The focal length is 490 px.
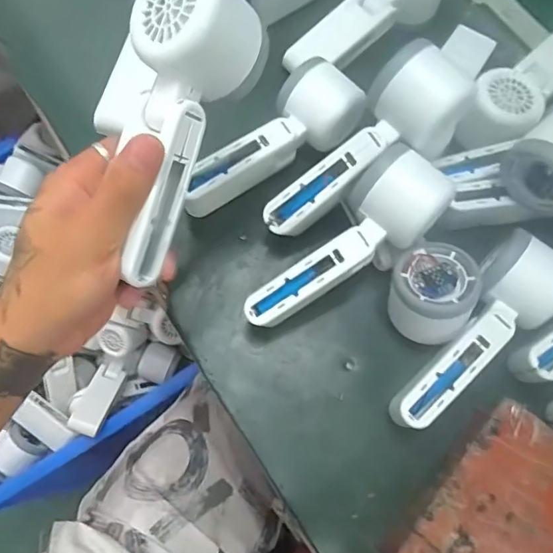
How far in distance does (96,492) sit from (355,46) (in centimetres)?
52.1

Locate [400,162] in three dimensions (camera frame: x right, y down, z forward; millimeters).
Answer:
(82, -76, 325)

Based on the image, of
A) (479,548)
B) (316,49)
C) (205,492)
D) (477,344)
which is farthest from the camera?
(205,492)

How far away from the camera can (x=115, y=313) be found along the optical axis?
2.138 feet

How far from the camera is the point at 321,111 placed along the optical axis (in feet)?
1.250

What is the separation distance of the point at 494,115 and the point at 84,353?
65.4 centimetres

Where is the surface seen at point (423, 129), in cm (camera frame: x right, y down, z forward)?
(9.9, -9.9, 32.8)

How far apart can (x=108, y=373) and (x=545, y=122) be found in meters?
0.604

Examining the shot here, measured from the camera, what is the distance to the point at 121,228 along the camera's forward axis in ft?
0.834

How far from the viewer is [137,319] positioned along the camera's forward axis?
2.166ft

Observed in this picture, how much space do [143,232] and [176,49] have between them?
0.093m

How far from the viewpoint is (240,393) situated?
14.02 inches

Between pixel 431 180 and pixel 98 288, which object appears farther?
pixel 431 180

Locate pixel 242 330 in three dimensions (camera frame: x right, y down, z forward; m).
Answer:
(-0.026, 0.041, 0.375)

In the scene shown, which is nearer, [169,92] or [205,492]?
[169,92]

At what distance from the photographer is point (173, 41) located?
238 millimetres

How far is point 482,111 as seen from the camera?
1.255 ft

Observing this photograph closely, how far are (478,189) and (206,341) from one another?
23.8 cm

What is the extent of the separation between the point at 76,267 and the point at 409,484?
264 millimetres

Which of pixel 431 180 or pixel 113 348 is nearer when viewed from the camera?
pixel 431 180

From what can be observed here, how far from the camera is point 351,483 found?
0.343 metres

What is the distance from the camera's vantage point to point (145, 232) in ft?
0.855

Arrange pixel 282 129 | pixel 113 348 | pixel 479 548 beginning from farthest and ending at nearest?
pixel 113 348 > pixel 282 129 > pixel 479 548
